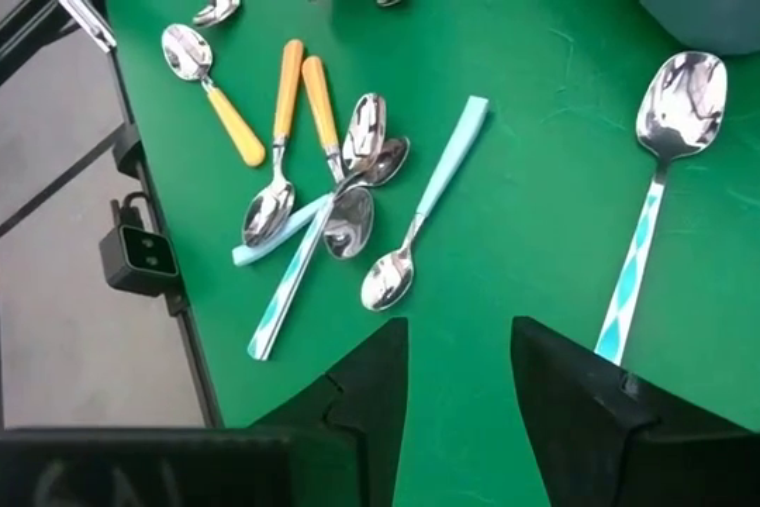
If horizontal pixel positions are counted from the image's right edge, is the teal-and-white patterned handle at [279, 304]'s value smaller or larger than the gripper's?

larger

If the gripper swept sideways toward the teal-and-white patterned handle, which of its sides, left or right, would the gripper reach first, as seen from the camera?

right

